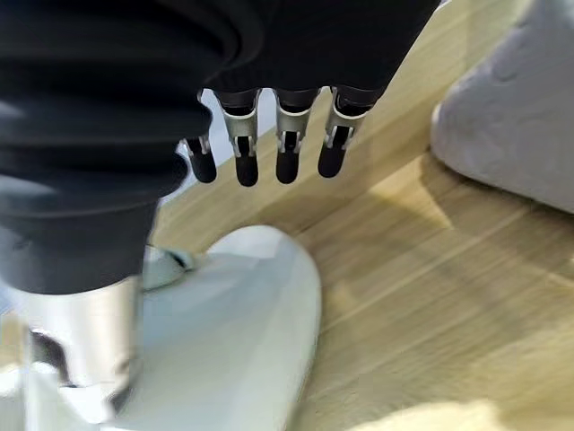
**How far from the camera would you say the spot at pixel (307, 352) is?**
Somewhere near 0.165 m.

**Please report the distance between the lens and the spot at pixel (343, 392).**
Approximately 0.168 m.

**What's the range from the camera to the spot at pixel (511, 163)?**
The camera is 0.147 m from the spot at pixel (511, 163).

**I want the depth gap: how far behind the spot at pixel (85, 356) is the spot at pixel (285, 306)?**
The spot at pixel (285, 306) is 0.099 m farther back.

**How far is the spot at pixel (285, 306) located from the spot at pixel (374, 389)?**
About 0.067 m, straight-line.

